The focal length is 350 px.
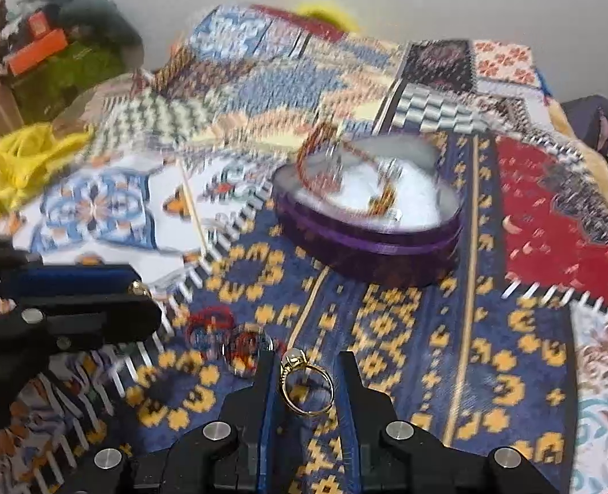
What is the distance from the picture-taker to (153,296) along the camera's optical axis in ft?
0.581

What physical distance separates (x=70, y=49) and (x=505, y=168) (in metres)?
1.742

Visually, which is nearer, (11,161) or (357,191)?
(357,191)

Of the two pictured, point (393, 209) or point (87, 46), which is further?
point (87, 46)

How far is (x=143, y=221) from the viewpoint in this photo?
21.8 centimetres

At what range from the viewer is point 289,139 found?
0.928 feet

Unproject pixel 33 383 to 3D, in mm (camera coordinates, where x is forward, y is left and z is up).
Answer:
(114, 120, -57)

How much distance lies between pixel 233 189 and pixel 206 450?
20.2 cm

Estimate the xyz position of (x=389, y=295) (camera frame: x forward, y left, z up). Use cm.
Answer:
(15.9, -4.0, -2.2)

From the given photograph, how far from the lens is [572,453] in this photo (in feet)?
0.275

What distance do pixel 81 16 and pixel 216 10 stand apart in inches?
44.85

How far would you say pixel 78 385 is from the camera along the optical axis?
0.413 ft

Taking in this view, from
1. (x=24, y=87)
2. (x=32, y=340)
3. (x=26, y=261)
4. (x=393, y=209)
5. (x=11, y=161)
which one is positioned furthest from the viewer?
(x=24, y=87)

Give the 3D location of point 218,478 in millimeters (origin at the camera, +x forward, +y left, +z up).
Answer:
(62, 19, -49)

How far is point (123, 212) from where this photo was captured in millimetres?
218

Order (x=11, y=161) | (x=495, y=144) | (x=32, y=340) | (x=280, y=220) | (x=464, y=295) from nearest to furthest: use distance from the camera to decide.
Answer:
(x=32, y=340), (x=464, y=295), (x=280, y=220), (x=495, y=144), (x=11, y=161)

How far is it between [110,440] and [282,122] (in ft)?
0.891

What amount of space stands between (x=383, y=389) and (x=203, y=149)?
0.245 metres

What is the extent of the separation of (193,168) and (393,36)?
128.9 centimetres

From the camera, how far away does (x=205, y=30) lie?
56.7cm

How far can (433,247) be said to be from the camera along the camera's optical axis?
5.78 inches

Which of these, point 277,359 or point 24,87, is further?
point 24,87

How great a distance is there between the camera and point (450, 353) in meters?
0.128
